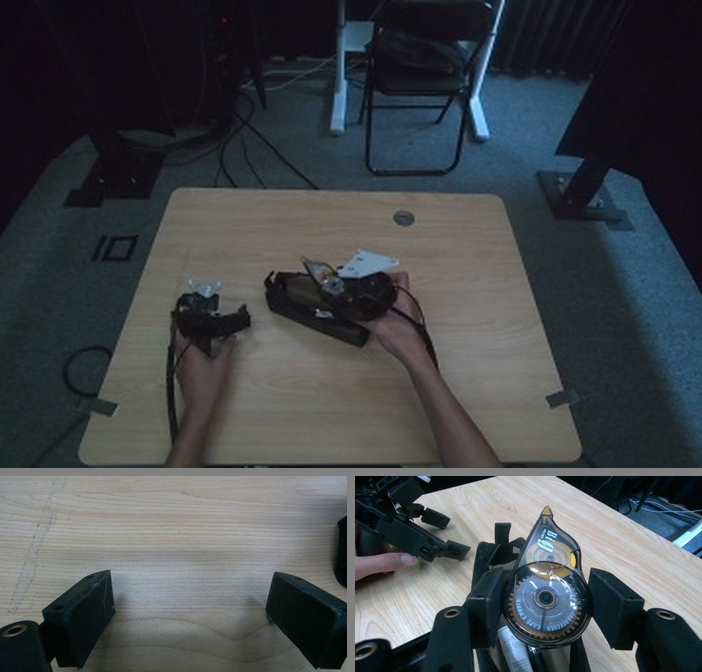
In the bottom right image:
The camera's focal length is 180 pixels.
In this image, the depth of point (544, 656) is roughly 18 centimeters.
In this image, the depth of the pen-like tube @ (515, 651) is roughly 17 centimeters.
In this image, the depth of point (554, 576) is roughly 9 centimeters.
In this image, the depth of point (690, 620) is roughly 24 centimeters.
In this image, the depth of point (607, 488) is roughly 132 centimeters.
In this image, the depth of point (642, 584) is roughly 27 centimeters.
